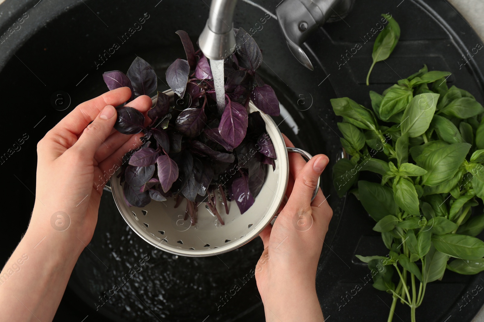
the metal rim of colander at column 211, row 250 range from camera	39.4 cm.
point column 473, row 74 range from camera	52.0 cm.
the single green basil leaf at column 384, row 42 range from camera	50.5 cm.
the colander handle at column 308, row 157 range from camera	42.5 cm.
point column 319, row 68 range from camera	52.5 cm.
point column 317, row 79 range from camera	52.7 cm.
